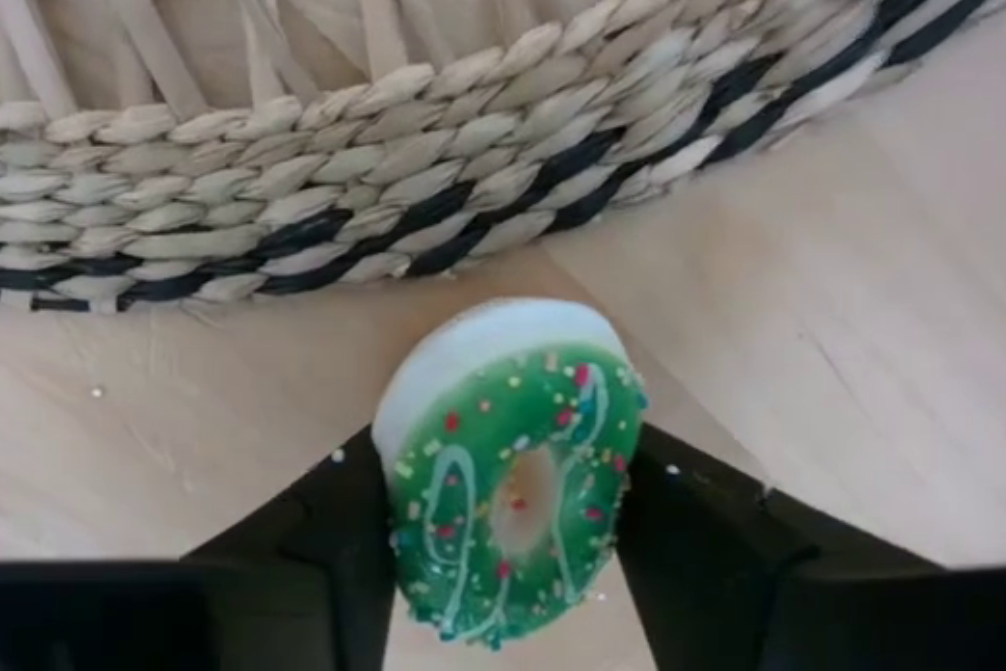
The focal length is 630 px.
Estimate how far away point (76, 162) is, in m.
0.080
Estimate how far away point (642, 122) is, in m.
0.082
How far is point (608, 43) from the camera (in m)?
0.080
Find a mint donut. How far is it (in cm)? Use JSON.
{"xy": [515, 402], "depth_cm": 7.8}
